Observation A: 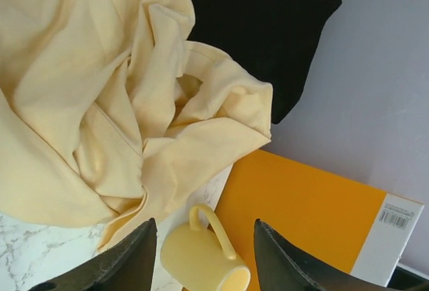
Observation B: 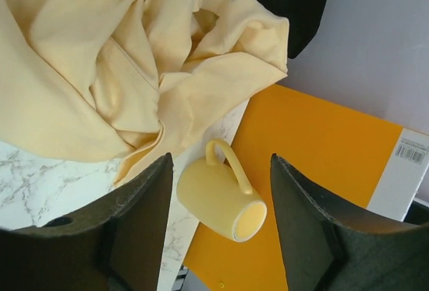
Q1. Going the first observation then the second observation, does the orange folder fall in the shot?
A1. no

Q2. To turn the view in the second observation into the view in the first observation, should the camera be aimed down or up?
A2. up

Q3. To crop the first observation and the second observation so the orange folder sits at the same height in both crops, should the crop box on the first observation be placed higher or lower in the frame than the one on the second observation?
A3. lower

